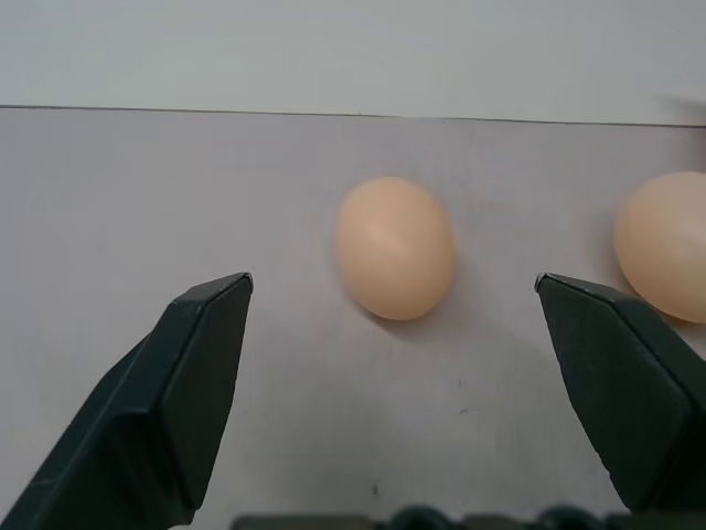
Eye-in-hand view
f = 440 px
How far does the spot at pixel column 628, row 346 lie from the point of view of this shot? 7.1 cm
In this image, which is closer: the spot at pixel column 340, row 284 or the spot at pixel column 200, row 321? The spot at pixel column 200, row 321
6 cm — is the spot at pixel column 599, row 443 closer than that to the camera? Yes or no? No
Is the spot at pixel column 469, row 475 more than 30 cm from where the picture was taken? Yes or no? No
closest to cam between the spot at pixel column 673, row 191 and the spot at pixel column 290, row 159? The spot at pixel column 673, row 191
